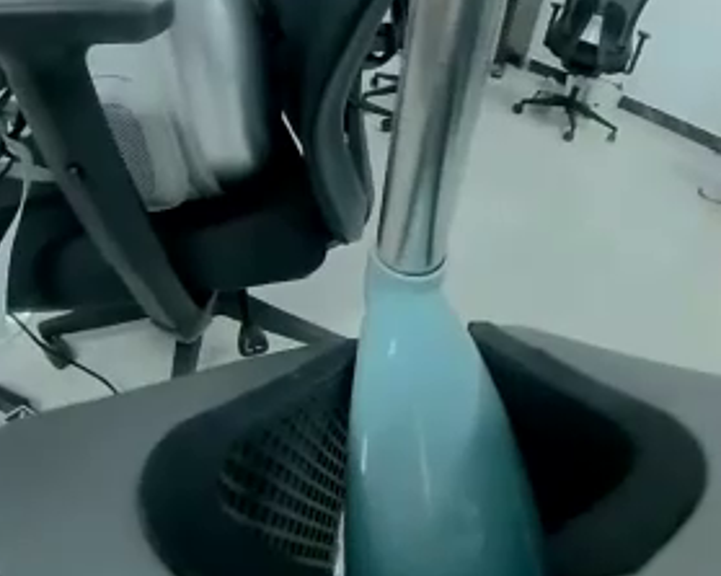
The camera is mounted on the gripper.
**Range to the spot at 368,125 in millimeters? Leave out the unit.**
1627

**Can you tell how far the spot at 536,161 is from the camera in millimeters? Leave out the unit.**
1623

**Quick one: the spot at 213,153 or the spot at 587,285, which is farther out from the camera?**
spot at 587,285

**Along the viewing direction, how far away is the spot at 166,125 in millimeters? Leave out the unit.**
370

**the depth at the spot at 624,133 in millimeters? Leave out the unit.**
2070

